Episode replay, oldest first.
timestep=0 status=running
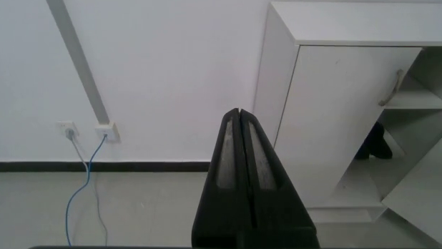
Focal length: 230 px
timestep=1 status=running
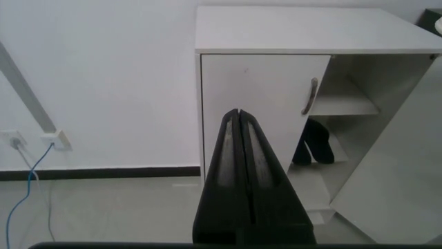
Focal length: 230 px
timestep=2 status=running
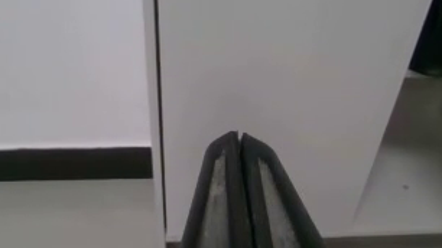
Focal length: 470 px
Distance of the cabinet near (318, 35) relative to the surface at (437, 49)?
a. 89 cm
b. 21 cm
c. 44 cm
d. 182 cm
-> b
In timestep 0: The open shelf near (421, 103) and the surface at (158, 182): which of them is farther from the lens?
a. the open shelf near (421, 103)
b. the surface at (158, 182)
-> b
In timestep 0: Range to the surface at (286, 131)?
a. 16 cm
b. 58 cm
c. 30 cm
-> b
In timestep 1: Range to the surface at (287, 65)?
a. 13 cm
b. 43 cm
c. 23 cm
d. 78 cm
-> b
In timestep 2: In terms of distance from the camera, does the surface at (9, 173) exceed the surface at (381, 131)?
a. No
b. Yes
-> b
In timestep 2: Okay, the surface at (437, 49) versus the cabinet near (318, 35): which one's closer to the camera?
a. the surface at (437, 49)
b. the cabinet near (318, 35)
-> b
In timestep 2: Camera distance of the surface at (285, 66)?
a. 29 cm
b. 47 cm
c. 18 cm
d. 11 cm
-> b
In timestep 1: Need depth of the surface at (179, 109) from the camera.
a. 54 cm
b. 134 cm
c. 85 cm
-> c
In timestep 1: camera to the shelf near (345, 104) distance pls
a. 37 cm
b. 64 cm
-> b
